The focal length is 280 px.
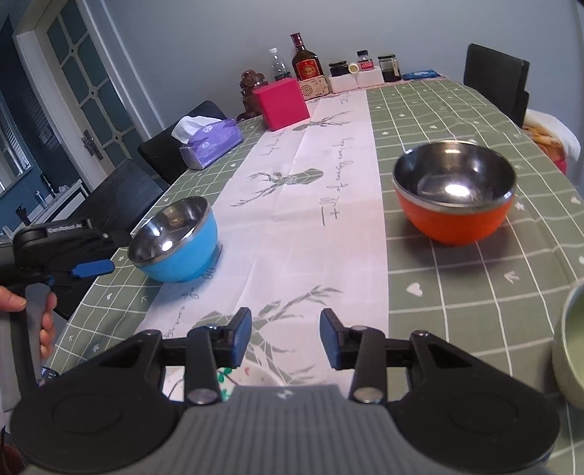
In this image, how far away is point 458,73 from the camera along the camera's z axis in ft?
2.593

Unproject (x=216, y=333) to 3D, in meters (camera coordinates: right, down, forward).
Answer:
(-0.027, 0.034, 0.094)

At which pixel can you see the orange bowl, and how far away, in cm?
(455, 196), 25.5 cm

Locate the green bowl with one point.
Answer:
(573, 340)

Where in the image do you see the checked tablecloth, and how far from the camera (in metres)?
(479, 272), 0.219 metres

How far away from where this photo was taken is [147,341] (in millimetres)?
76

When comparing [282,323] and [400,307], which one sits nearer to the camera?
[400,307]

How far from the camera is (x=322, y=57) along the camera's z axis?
88.7cm

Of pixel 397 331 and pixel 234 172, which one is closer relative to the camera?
pixel 397 331

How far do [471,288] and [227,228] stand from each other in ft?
1.104

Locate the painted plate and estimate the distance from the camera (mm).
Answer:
(252, 374), 221 mm

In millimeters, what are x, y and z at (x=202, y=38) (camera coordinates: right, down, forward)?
(-361, -818, 904)

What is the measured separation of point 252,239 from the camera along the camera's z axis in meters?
0.375

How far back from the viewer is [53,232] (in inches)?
7.13

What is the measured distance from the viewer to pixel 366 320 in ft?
0.749

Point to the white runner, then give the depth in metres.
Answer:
(321, 204), 0.383 metres

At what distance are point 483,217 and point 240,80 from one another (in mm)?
1088

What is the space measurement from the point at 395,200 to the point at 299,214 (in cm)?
12.9

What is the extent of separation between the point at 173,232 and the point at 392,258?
29.1cm

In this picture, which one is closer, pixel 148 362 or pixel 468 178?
pixel 148 362

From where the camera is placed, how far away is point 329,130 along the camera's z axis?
60.5cm

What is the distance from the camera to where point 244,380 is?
219 mm
